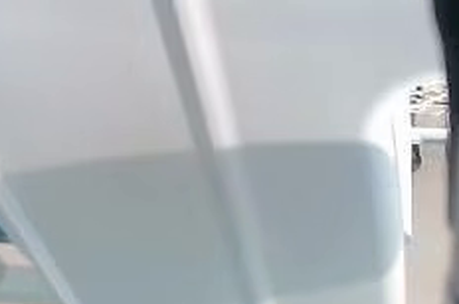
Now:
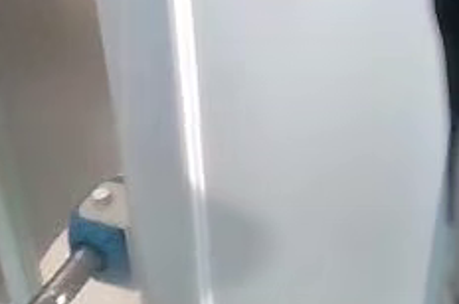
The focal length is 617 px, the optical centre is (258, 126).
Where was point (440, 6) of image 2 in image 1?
on the gripper
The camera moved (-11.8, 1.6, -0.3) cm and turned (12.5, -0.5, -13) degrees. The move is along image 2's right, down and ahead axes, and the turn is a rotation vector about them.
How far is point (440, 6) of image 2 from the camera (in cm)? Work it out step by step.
Same point in image 1: it moves with the camera, so can't triangulate
Depth by eye ≈ 6.9 cm
